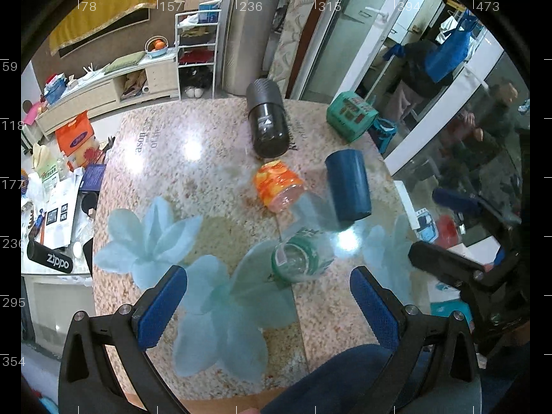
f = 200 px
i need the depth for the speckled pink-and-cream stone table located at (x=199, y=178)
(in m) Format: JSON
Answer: {"result_m": 0.311}
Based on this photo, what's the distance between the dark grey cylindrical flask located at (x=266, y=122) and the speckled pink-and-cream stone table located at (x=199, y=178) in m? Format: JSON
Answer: {"result_m": 0.147}
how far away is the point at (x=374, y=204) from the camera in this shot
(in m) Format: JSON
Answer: {"result_m": 0.371}
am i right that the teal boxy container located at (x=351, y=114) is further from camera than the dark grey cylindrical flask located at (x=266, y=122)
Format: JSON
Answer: {"result": true}
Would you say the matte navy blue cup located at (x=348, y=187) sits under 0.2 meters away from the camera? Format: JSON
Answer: {"result": false}
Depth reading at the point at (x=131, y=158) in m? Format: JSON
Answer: {"result_m": 0.298}
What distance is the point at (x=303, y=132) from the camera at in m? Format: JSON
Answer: {"result_m": 0.409}
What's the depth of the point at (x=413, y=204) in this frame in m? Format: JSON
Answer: {"result_m": 1.244}
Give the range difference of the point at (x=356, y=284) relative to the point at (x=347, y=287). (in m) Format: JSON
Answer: {"result_m": -0.187}
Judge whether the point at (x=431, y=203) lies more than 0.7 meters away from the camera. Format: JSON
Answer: {"result": true}
